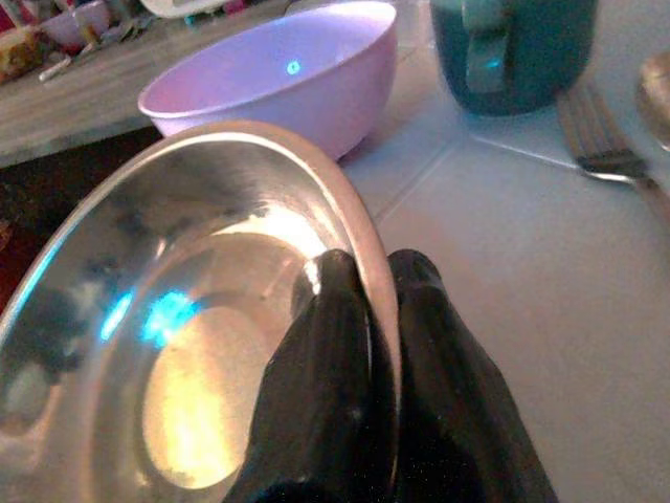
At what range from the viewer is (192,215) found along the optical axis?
0.155 metres

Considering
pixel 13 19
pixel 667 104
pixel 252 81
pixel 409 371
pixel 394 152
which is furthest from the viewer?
pixel 13 19

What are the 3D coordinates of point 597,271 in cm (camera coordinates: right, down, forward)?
(8.0, 0.8, 12.8)

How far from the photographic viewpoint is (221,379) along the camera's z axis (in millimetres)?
135

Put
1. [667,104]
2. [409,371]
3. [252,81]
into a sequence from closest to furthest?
1. [409,371]
2. [667,104]
3. [252,81]

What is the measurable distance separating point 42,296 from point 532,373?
16.4 centimetres

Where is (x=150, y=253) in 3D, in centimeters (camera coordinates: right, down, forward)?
(-7.2, 0.3, 16.2)

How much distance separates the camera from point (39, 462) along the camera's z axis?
0.140 meters

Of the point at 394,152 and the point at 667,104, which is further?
the point at 394,152

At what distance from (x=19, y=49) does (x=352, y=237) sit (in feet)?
3.475

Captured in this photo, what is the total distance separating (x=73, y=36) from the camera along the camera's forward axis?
835 millimetres

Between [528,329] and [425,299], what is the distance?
0.068 metres

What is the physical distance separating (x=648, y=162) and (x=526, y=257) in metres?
0.064

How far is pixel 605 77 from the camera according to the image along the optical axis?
0.200 metres

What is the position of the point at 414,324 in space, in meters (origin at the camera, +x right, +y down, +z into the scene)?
(0.012, 0.012, 0.067)

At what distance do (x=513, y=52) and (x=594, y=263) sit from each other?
0.099m

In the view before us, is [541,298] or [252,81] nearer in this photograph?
[541,298]

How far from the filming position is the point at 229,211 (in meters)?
0.151

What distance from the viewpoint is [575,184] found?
0.516ft

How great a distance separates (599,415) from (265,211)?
0.360 feet

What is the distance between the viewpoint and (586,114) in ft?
0.598

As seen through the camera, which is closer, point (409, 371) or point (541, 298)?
point (409, 371)

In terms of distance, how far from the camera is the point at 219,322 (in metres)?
0.147
